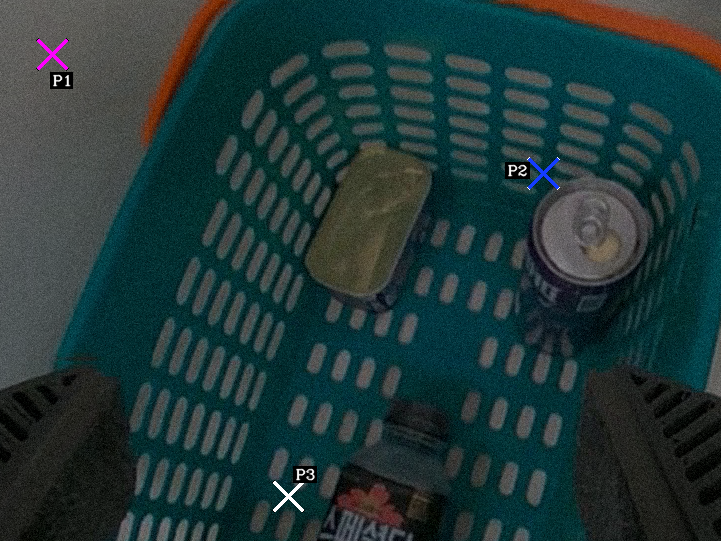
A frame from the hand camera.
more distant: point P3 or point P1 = point P3
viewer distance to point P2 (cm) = 48.2
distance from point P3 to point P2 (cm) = 26.3
